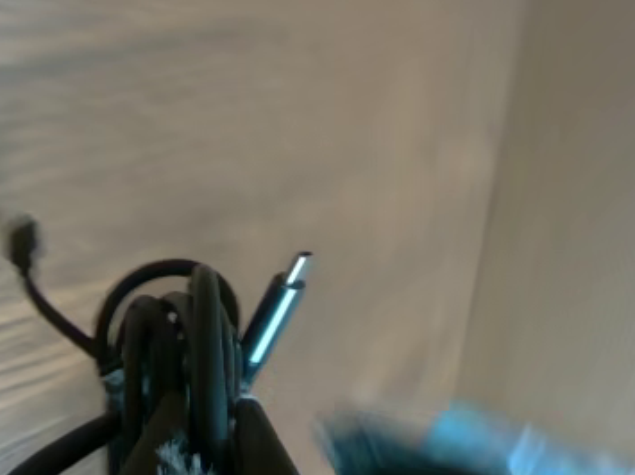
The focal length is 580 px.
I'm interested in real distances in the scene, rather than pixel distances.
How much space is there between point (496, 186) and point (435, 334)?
0.228m

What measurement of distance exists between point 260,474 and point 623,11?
32.30 inches

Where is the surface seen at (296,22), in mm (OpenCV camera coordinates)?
(-14, -133, 357)

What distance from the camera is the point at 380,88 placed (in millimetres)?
481

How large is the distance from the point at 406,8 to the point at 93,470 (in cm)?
41.2

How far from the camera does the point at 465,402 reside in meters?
0.963

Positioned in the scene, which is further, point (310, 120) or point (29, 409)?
point (310, 120)

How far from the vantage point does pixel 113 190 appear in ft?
0.861

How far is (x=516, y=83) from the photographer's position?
2.668 ft

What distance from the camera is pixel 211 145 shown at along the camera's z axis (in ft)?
1.040

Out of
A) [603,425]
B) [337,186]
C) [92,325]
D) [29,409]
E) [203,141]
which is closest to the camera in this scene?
[29,409]

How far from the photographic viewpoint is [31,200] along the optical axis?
0.740 feet

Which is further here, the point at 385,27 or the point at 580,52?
the point at 580,52

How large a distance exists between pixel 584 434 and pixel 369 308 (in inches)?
19.38

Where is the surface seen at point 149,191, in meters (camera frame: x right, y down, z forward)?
(-0.085, -0.023, 0.284)

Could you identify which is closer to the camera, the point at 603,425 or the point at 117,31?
the point at 117,31

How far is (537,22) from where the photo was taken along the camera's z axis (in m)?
0.784

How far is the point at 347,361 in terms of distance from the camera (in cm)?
56.6

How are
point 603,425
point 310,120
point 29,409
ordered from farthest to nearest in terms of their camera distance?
point 603,425 → point 310,120 → point 29,409

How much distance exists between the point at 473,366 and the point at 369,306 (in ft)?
1.419

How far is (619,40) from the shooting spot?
0.750 metres

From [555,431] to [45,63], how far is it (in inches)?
35.11

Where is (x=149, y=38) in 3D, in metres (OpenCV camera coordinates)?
(-0.078, -0.093, 0.258)
